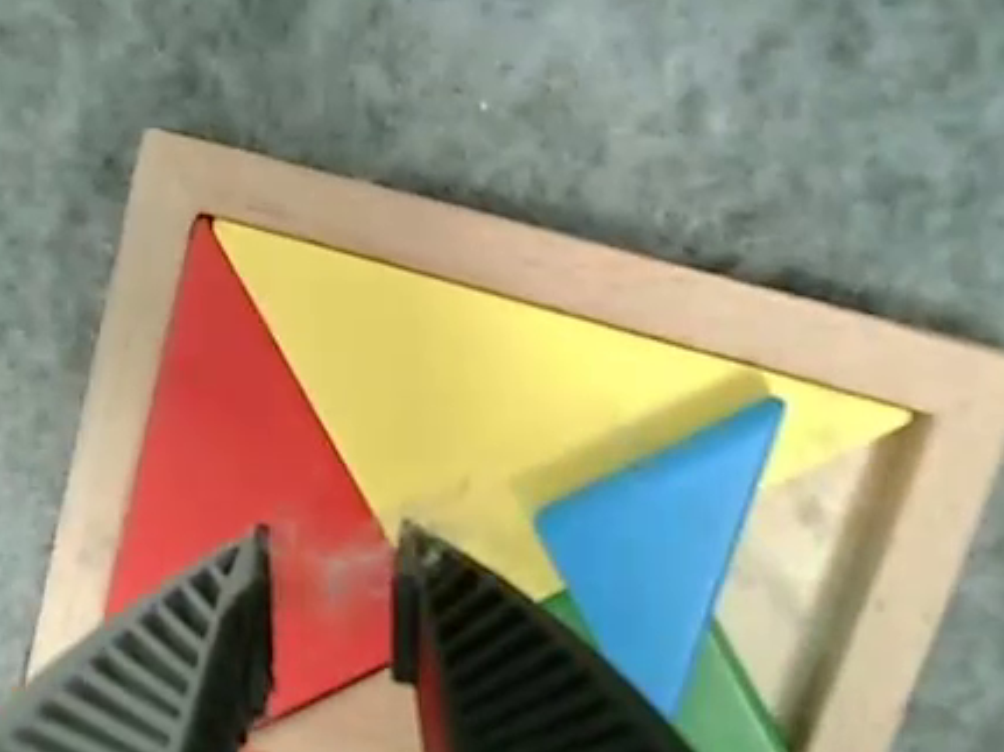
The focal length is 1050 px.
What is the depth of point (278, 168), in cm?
13.8
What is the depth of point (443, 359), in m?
0.142
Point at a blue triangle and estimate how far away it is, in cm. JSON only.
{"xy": [653, 541], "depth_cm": 14.1}
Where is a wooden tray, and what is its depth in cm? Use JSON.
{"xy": [979, 462], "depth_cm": 13.4}
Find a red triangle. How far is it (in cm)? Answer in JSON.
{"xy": [210, 445], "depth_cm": 15.0}
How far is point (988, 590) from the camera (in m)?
0.137
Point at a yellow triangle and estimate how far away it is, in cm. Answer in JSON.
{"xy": [455, 378], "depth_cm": 14.2}
